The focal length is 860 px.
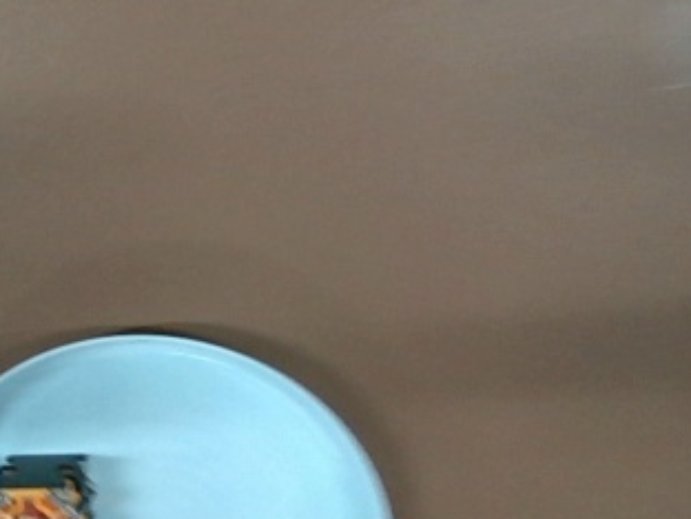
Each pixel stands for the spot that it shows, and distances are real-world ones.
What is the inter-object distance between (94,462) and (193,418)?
4.4 centimetres

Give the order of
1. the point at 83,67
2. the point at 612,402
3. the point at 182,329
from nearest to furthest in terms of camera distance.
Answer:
1. the point at 83,67
2. the point at 182,329
3. the point at 612,402

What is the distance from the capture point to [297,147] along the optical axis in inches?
12.03

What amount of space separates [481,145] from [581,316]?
0.075 metres

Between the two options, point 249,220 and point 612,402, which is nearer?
point 249,220

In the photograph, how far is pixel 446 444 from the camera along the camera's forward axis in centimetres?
33.9

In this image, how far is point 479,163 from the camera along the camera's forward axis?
313mm

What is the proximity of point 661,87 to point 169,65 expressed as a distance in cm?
17.1

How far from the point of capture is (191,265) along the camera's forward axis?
1.025 feet

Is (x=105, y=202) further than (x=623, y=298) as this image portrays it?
No

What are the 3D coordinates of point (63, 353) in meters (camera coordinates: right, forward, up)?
(-0.102, 0.301, -0.034)

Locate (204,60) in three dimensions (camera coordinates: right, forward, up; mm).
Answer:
(-49, 295, 69)

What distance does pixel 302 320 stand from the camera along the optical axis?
0.322 metres

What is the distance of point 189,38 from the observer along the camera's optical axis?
29.3 cm

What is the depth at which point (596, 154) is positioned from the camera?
1.035 feet

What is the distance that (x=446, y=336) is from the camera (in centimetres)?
32.8

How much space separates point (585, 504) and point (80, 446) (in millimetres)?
201
